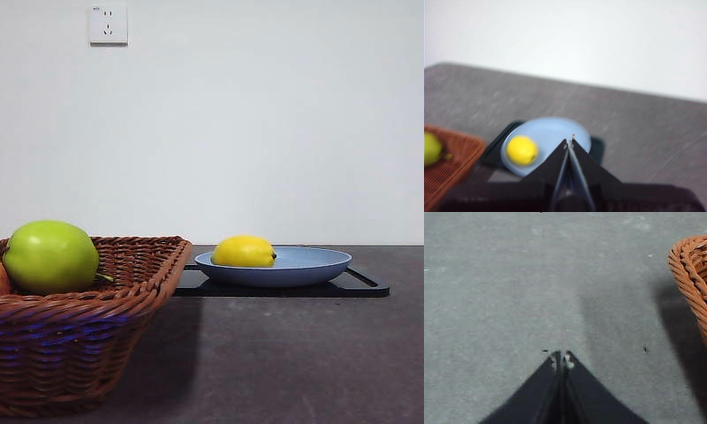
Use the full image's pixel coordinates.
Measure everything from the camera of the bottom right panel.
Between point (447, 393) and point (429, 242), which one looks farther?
point (429, 242)

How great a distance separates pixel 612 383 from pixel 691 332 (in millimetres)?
83

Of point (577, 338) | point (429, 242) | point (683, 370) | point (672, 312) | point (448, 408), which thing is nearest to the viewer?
point (448, 408)

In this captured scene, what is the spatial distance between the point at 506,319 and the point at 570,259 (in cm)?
10.6

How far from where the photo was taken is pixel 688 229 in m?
0.453

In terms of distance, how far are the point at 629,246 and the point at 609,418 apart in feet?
1.162

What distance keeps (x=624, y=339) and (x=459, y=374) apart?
0.123m

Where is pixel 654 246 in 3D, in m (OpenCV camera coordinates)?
(0.093, -0.075, 0.425)

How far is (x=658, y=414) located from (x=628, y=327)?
83 mm

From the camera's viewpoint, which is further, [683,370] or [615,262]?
[615,262]

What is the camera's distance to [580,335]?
321 millimetres

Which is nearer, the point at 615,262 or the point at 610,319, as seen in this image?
the point at 610,319

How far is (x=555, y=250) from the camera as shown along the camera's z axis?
42.3 centimetres

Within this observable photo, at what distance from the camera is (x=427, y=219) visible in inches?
19.15

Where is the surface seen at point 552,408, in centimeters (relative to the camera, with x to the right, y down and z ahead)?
(-0.3, 2.3, 10.6)

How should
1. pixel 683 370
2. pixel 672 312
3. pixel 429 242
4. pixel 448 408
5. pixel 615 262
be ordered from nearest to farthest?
pixel 448 408, pixel 683 370, pixel 672 312, pixel 615 262, pixel 429 242

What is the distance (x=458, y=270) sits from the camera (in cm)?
39.7

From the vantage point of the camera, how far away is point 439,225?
472 mm

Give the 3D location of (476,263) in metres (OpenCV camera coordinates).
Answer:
(-0.089, -0.054, 0.407)

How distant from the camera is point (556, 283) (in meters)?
0.376

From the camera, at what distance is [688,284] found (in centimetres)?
25.8

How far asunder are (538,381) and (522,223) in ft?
1.275

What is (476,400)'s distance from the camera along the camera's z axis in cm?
27.4
